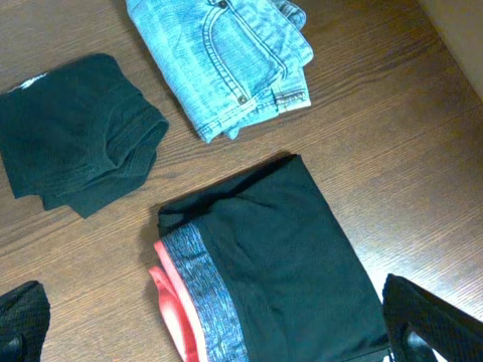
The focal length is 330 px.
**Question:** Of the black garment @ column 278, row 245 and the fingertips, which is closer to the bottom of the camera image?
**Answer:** the fingertips

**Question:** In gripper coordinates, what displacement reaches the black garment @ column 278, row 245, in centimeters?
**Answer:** right: 8 cm, down: 13 cm and forward: 21 cm

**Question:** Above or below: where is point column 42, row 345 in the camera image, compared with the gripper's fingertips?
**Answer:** below

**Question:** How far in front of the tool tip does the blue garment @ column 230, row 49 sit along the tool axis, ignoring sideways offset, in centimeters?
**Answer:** 31 cm

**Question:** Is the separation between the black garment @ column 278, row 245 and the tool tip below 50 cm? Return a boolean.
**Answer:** true

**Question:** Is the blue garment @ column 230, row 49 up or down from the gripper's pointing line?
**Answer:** up

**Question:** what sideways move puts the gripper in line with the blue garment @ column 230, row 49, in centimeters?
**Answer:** right: 3 cm

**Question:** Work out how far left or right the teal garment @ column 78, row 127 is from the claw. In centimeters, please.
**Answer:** left: 13 cm

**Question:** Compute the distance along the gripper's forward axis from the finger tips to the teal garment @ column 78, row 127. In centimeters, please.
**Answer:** 26 cm

